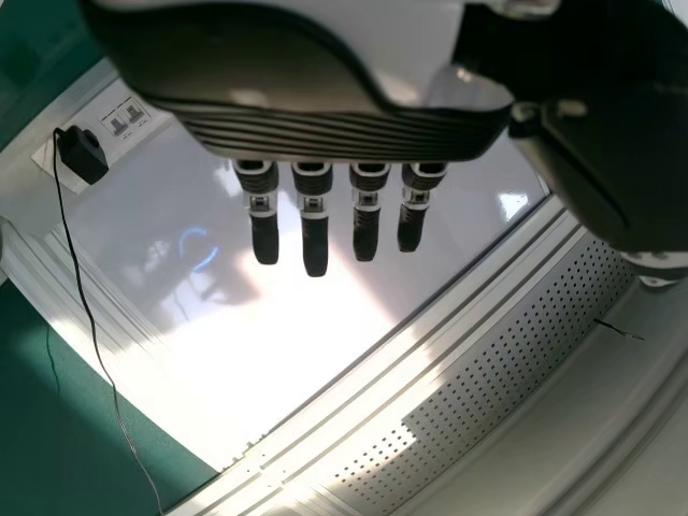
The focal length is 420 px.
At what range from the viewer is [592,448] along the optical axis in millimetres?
607

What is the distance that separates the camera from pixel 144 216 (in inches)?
17.60

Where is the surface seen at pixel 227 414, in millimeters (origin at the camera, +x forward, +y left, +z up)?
(545, 178, -242)

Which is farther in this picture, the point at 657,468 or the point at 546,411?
the point at 546,411

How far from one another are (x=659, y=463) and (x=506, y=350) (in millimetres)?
349

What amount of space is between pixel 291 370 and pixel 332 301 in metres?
0.114

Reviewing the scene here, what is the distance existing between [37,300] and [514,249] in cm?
68.6

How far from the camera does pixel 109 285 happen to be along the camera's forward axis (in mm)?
453

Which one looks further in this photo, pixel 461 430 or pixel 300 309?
pixel 461 430

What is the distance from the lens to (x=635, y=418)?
607mm

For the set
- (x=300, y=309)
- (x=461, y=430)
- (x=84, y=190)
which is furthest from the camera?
(x=461, y=430)

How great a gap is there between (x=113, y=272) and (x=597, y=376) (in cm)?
83.2

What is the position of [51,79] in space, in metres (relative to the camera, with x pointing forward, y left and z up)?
(0.332, 0.303, 0.165)

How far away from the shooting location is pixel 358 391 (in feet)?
1.930

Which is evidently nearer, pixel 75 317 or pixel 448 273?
pixel 75 317

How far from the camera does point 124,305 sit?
0.465 meters

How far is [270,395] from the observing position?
0.559 meters

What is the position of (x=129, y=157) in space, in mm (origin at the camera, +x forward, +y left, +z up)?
(422, 251, 97)

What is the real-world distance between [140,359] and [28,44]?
394 millimetres

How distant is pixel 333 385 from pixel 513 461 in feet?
1.267

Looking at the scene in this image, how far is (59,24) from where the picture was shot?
0.312 meters

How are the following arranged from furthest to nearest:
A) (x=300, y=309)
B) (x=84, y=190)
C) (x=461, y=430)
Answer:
(x=461, y=430), (x=300, y=309), (x=84, y=190)

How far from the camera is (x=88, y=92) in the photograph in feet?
1.110
